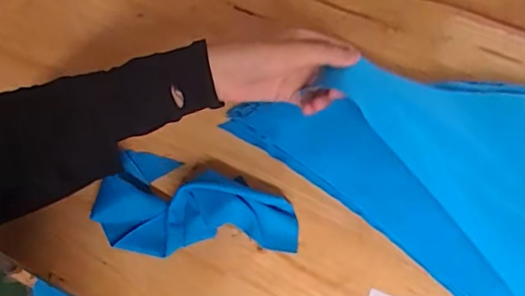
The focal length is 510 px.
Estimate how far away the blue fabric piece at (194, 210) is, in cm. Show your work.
Edges: (97, 192), (297, 246)
True size ≈ 19.5 cm
Apparent size = √((297 − 97)² + (246 − 192)²) = 207 px
Depth = focal length × true size / apparent size = 510 × 19.5 / 207 = 48.0 cm
